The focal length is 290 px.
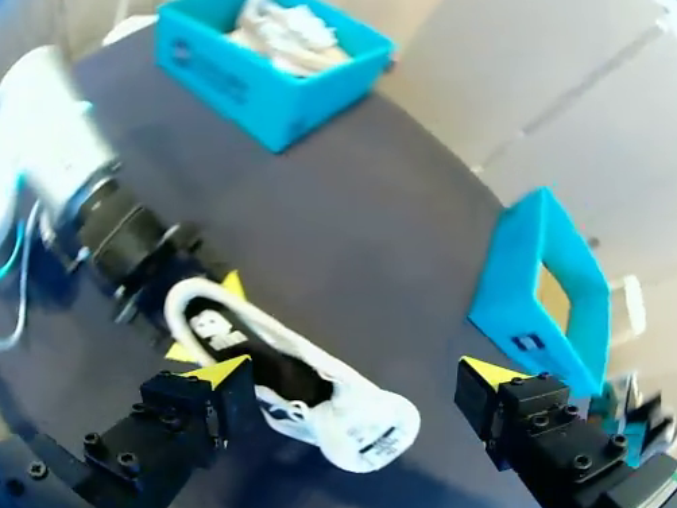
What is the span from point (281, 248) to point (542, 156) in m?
1.685

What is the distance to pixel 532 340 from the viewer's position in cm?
37.8

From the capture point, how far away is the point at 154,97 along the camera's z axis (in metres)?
0.371

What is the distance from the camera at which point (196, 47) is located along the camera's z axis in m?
0.316

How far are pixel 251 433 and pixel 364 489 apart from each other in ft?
0.581

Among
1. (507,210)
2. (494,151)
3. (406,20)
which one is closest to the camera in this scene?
(507,210)

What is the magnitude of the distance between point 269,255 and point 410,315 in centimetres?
22.1

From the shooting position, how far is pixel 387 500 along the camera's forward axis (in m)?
0.290

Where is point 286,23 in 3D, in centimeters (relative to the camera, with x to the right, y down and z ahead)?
(-10.9, -44.4, 40.9)

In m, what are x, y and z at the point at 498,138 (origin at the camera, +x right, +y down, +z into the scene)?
(0.938, -0.699, 1.396)

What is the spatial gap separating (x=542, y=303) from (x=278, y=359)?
1.977 feet

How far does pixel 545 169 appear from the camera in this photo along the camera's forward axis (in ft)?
4.430

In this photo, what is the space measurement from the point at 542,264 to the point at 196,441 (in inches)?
30.15

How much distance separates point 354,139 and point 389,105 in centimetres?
16.9

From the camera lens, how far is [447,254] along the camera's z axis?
475 millimetres

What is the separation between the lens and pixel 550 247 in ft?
1.793

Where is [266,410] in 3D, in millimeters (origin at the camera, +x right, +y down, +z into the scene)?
(-76, 160, 254)

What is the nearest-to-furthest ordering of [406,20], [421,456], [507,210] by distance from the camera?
[421,456]
[507,210]
[406,20]

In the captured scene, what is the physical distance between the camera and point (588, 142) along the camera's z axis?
102.9cm

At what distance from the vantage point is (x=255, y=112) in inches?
14.43

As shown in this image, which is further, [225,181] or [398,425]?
[225,181]

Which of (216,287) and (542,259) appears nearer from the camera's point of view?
(216,287)

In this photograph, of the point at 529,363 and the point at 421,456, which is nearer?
the point at 421,456
